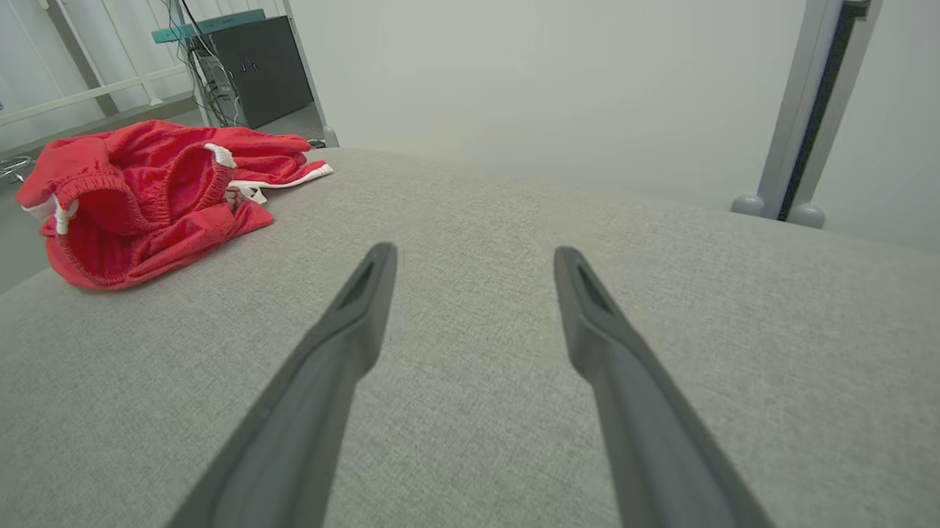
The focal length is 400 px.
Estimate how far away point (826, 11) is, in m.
0.413
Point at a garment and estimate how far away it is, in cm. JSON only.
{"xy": [147, 193], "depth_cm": 32.9}
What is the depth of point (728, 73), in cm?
48.9
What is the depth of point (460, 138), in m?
0.805
